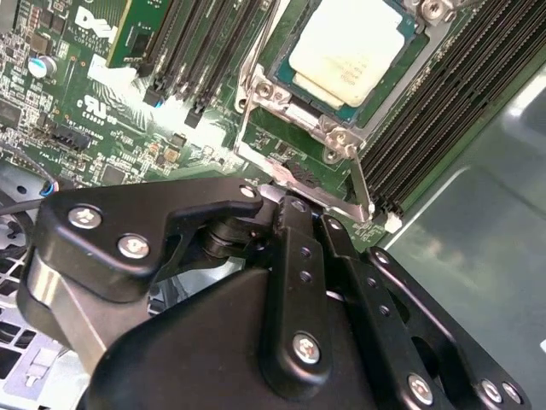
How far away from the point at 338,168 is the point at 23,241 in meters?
0.213

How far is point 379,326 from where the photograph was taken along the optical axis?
0.252ft

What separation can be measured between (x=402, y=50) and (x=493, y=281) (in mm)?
111

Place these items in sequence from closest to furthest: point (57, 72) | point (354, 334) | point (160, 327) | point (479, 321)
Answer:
point (160, 327) < point (354, 334) < point (479, 321) < point (57, 72)

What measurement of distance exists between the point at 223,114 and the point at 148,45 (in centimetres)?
4.7

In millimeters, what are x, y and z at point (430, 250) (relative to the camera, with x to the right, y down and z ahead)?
(86, 26, 183)

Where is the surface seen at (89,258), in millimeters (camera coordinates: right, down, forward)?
(-34, 10, 63)

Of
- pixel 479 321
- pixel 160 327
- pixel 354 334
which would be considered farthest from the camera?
pixel 479 321

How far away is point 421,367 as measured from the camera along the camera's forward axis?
0.233ft

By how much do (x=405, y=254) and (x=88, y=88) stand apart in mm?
194

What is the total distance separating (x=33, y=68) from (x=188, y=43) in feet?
0.236

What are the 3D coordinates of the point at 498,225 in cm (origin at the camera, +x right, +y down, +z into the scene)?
(10.4, 1.0, 15.4)

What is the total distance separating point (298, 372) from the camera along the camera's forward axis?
5.7 cm

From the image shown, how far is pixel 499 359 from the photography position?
0.420 feet

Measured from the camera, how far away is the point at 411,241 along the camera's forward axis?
0.199 meters

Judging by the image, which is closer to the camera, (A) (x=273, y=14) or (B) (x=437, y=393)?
(B) (x=437, y=393)

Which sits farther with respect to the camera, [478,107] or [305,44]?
[478,107]

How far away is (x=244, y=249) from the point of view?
4.42 inches

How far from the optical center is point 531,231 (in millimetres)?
139

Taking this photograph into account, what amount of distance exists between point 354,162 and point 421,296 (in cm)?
9.6

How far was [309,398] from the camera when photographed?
0.060m

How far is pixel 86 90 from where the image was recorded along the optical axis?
0.168 metres

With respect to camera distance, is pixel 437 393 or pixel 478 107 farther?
pixel 478 107
